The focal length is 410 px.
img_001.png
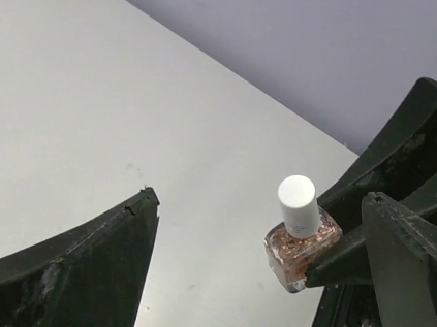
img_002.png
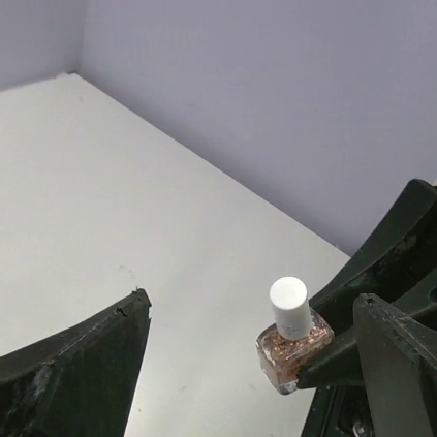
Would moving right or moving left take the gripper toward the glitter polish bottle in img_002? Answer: right
